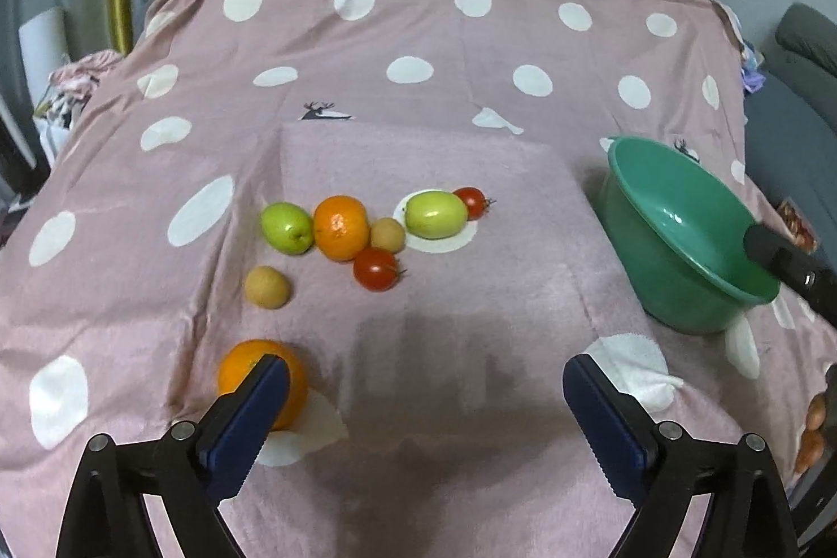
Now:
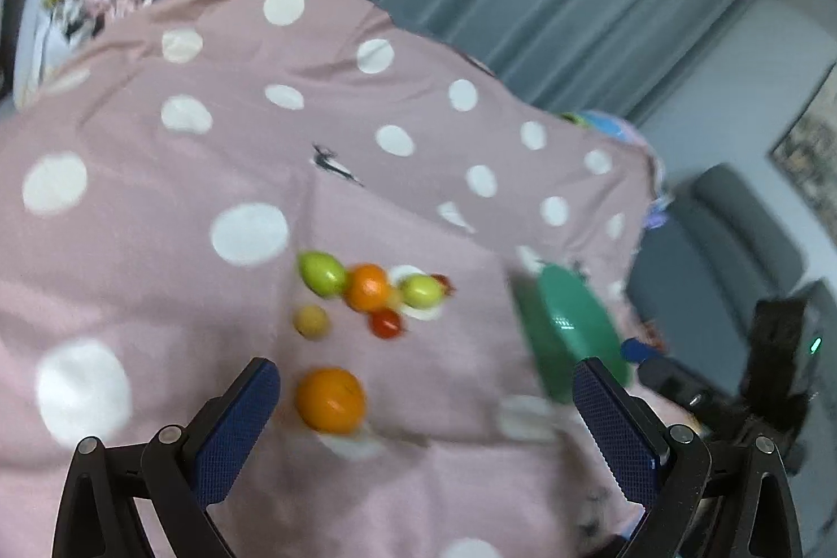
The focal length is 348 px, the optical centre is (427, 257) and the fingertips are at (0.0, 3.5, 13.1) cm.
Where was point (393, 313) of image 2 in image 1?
[383, 252]
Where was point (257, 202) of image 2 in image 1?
[216, 178]
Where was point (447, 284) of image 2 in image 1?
[479, 198]
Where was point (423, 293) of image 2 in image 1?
[429, 216]
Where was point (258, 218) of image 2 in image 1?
[213, 193]
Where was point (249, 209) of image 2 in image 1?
[207, 188]
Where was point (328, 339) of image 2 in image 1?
[292, 303]
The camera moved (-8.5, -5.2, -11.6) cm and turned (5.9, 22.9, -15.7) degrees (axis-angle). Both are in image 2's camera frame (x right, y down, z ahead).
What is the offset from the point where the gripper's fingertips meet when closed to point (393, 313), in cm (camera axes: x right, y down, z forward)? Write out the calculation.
Same point in image 1: (383, 252)
Lens distortion: small
Corrected for the turn = (383, 252) rotated by (-5.9, -22.9, 15.7) degrees = (225, 255)
Parallax in x = 225 - 393 = -168 px
Pixels from centre = 225 - 427 = -202 px
Depth = (focal length * move right - pixels from centre * move ahead) / parallax = (348 * (-8.5) - (-202) * (-11.6)) / (-168) = (-2958 - 2343.2) / (-168) = -5301.2 / (-168) = 31.6 cm
Right of the camera = (x - centre x) * depth / focal length = (393 - 427) * 31.6 / 348 = -3.1 cm
Down from the camera = (y - centre y) * depth / focal length = (313 - 257) * 31.6 / 348 = 5.1 cm
Offset = (right, down, depth) - fingertips = (-3.1, 5.1, 31.6) - (0.0, 3.5, 13.1) = (-3.1, 1.6, 18.5) cm
Between the fingers? no
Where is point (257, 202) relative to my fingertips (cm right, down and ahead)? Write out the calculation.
Same point in image 1: (216, 178)
Lens distortion: too large to triangulate
Estimated depth: about 28.7 cm
Right of the camera: about -15.5 cm
Down from the camera: about -5.0 cm
Offset = (right, down, depth) - fingertips = (-15.5, -5.0, 28.7) - (0.0, 3.5, 13.1) = (-15.5, -8.5, 15.6) cm
Between the fingers? no
